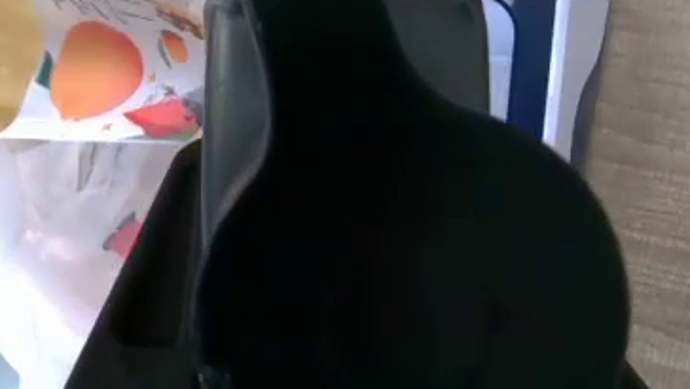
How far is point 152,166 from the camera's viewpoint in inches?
13.69

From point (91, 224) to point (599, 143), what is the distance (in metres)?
0.273

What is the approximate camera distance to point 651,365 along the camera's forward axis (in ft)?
0.759

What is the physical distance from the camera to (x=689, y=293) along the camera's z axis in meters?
0.226

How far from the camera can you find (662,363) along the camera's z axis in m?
0.230

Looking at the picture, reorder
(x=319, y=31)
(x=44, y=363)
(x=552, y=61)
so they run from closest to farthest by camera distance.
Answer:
(x=319, y=31)
(x=552, y=61)
(x=44, y=363)

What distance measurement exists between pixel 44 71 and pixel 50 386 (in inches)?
6.27

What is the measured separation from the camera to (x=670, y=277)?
0.229 metres

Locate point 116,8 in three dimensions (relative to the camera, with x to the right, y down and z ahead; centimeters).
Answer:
(-9.6, -7.8, 24.8)

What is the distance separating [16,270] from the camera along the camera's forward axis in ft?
0.968

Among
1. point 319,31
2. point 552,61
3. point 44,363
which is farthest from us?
point 44,363

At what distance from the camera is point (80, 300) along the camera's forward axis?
12.57 inches

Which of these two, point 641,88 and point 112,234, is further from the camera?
point 112,234

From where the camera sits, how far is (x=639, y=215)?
0.763 ft

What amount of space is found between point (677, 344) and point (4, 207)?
1.020 ft

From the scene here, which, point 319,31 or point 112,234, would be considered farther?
point 112,234

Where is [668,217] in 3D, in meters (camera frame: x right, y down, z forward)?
(0.109, 0.008, 0.229)

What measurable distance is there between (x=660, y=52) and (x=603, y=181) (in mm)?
48

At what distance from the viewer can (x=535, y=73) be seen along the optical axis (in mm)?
188

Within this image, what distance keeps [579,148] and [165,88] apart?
0.170m

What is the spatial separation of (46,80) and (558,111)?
0.175m

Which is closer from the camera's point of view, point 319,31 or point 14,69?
point 319,31

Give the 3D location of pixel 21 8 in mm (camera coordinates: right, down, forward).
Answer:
(-116, -67, 208)
